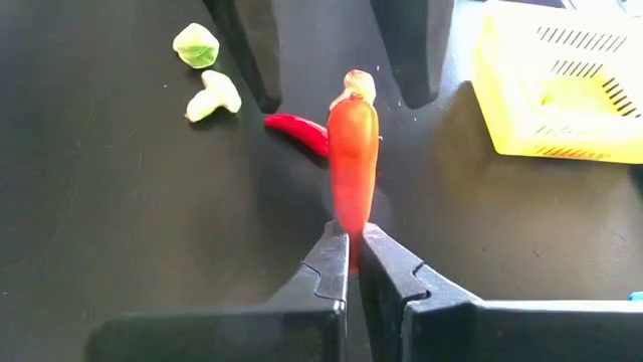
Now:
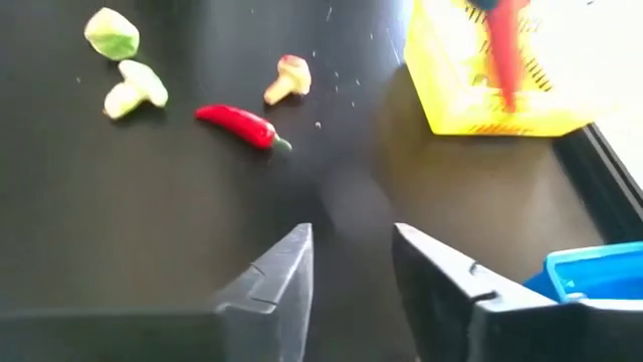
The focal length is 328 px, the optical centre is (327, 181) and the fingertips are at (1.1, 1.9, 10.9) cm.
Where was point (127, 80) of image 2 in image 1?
[208, 88]
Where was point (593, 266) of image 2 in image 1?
out of view
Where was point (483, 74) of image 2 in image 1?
[554, 95]
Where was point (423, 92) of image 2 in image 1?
[488, 110]
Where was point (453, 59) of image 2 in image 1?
[525, 79]
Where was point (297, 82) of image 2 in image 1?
[362, 96]
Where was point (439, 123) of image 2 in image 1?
[503, 143]
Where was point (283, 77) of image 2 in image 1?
[349, 91]
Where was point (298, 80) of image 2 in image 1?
[363, 94]
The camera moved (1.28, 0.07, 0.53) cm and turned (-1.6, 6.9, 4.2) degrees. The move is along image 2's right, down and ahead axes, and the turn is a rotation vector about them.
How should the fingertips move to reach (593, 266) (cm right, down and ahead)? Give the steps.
Match in image 1: out of view, so can't triangulate
Depth by eye ≈ 15.7 cm
Right of the camera ≈ 12.9 cm
Down from the camera ≈ 4.1 cm
Offset = (right, down, depth) - fingertips = (12.9, 4.1, 15.7) - (1.1, 1.9, 10.9) = (11.8, 2.2, 4.8) cm
Would the fingertips close on that exact spot? no
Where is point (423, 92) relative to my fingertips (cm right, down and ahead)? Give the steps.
Match in image 1: (488, 110)
Lens distortion: small
Corrected for the turn = (488, 110) rotated by (1.6, -6.9, -4.2) degrees = (437, 94)
Parallax in x = 437 - 423 = 14 px
Pixels from centre = 437 - 327 = 110 px
Depth = (focal length · move right - pixels from centre · move ahead) / parallax = (328 · 1.28 - 110 · 0.53) / 14 = (419.84 - 58.3) / 14 = 361.54 / 14 = 25.8 cm
Right of the camera = (x - centre x) · depth / focal length = (423 - 327) · 25.8 / 328 = 7.6 cm
Down from the camera = (y - centre y) · depth / focal length = (92 - 181) · 25.8 / 328 = -7.0 cm
Offset = (right, down, depth) - fingertips = (7.6, -7.0, 25.8) - (1.1, 1.9, 10.9) = (6.5, -8.9, 14.9) cm
Would the fingertips close on that exact spot? no
